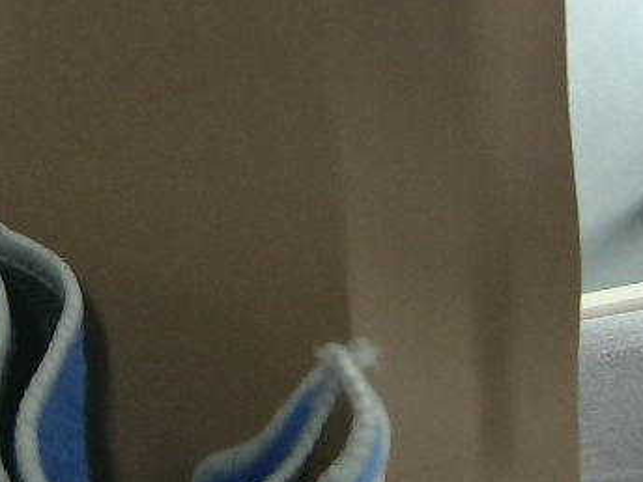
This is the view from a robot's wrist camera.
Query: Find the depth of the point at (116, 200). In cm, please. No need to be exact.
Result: 16 centimetres
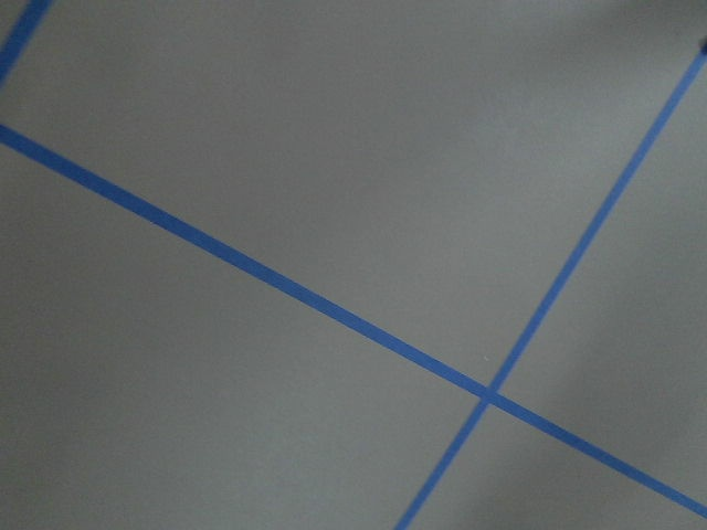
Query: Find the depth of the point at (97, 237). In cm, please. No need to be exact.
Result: 31 centimetres
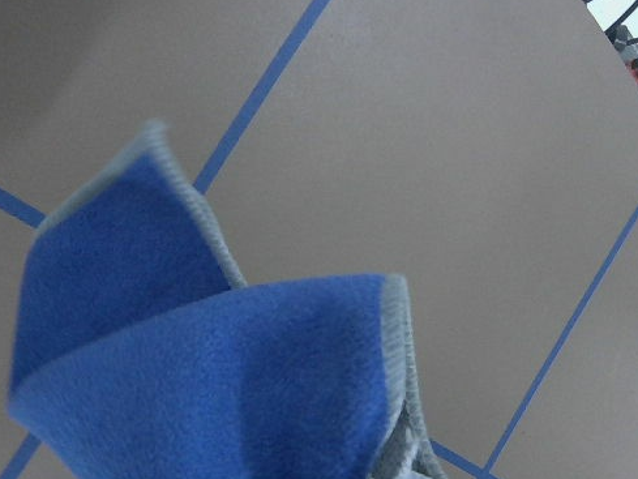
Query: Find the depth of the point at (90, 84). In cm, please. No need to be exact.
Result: 37 centimetres
